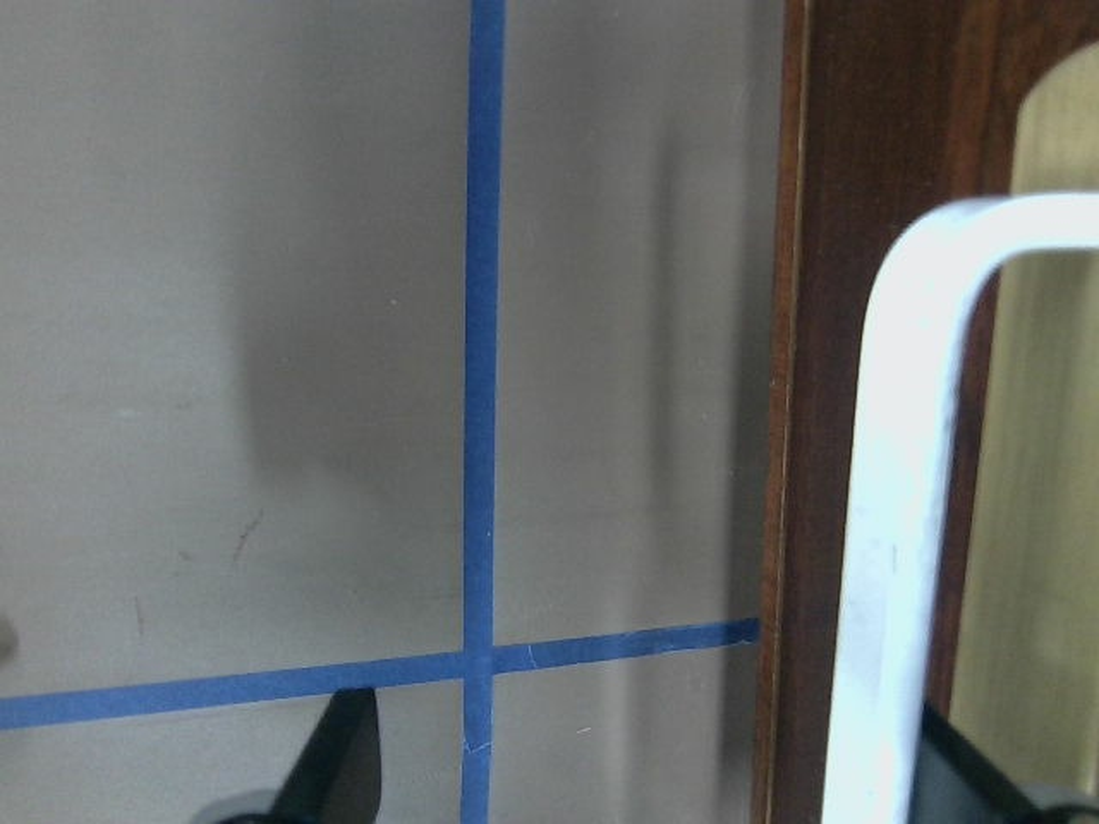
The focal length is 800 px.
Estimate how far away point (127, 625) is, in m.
0.230
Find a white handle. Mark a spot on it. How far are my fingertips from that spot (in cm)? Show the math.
Where the fingertips would meet: pixel (616, 700), depth ≈ 16.0 cm
White handle: pixel (933, 275), depth ≈ 12.3 cm
Ahead = object depth - fingertip depth = 12.3 - 16.0 = -3.7 cm
Right of the fingertips ≈ 4.6 cm
Down from the fingertips ≈ -7.9 cm
Straight-line distance = √(ahead² + right² + down²) = √((-3.7)² + 4.6² + (-7.9)²) = 9.9 cm
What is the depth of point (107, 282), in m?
0.211
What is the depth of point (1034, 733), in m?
0.155
